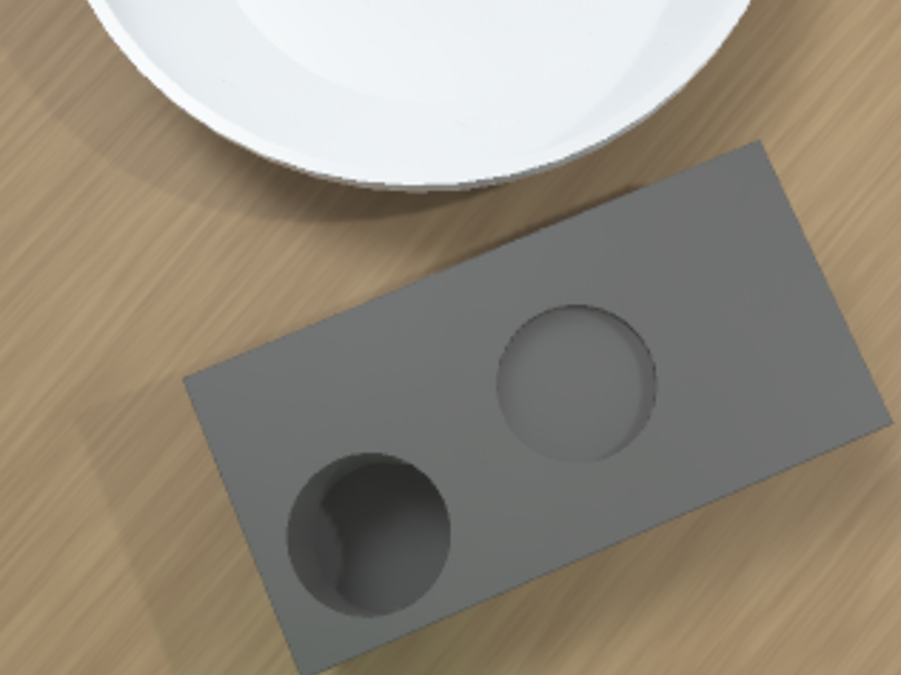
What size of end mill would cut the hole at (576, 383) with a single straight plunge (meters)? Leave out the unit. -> 0.04
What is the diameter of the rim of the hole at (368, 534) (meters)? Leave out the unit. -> 0.04
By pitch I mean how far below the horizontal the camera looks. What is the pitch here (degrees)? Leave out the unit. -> 77
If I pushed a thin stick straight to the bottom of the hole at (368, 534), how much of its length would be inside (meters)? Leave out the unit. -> 0.03
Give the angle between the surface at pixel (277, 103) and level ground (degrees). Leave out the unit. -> 24
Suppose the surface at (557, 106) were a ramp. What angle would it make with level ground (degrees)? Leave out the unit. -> 22
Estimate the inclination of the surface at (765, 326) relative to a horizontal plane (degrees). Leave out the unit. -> 0
